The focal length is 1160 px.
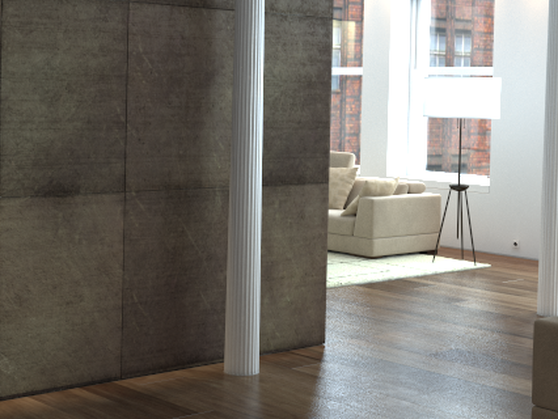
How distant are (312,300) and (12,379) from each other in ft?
6.84

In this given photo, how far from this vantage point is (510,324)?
8.11 m

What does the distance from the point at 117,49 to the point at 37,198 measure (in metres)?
0.89

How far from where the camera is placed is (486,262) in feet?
36.3

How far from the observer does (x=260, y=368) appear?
658 centimetres

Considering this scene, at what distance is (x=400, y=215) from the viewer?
11105 millimetres

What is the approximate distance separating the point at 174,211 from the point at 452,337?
225cm

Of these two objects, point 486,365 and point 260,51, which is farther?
point 486,365

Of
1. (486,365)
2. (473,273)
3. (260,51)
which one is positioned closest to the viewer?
(260,51)

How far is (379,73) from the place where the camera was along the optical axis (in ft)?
41.5

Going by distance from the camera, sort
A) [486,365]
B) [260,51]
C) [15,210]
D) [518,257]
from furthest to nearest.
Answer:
[518,257], [486,365], [260,51], [15,210]

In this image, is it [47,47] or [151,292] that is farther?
[151,292]

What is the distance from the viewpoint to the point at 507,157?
11493 mm

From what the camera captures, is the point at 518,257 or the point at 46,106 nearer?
the point at 46,106

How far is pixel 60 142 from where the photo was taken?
5809 millimetres

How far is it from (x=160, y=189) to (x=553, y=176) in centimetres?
330

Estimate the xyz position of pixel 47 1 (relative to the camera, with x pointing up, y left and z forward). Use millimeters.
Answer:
(1032, 1150, 5677)

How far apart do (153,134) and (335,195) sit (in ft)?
18.6

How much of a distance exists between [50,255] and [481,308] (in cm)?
390

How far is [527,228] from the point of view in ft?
37.3

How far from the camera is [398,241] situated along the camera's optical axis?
11.1 m

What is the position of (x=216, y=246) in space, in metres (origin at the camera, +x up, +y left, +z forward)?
(-0.21, 0.35, 6.58)

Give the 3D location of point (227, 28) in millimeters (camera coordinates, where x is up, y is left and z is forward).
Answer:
(1022, 291, 6488)
